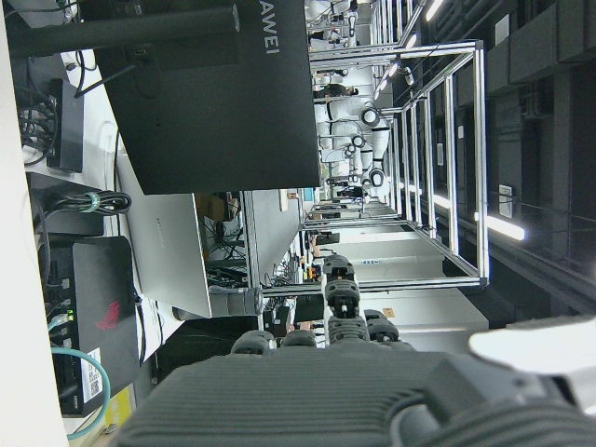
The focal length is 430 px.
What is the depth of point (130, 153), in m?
0.729
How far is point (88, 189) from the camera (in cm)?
67.2
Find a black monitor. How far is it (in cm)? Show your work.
Pixel: (215, 83)
Edges: (110, 102), (311, 92)
Span in pixels = √((311 - 110)² + (102 - 92)²) = 201 px
Physical span ≈ 32.4 cm
Depth = focal length × physical span / span in pixels = 430 × 32.4 / 201 = 69.3 cm
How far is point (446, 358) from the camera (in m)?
0.085
